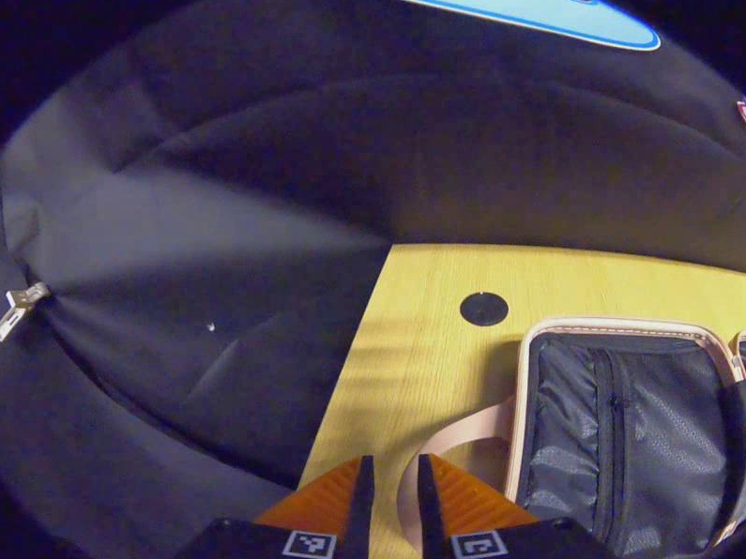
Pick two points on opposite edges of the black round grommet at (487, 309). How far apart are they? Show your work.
True span: about 5.8 cm
Opposite edges: (460, 309), (508, 309)
Apparent span = 508 - 460 = 48 px
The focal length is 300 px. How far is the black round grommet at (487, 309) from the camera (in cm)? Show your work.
Distance from the camera = focal length * true span / apparent span = 300 * 5.8 / 48 = 36.2 cm
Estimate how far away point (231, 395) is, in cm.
41.4
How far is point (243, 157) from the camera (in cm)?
24.9
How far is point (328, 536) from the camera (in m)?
0.068
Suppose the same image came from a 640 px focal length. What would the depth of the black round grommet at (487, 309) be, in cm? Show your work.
Distance from the camera = focal length * true span / apparent span = 640 * 5.8 / 48 = 77.3 cm
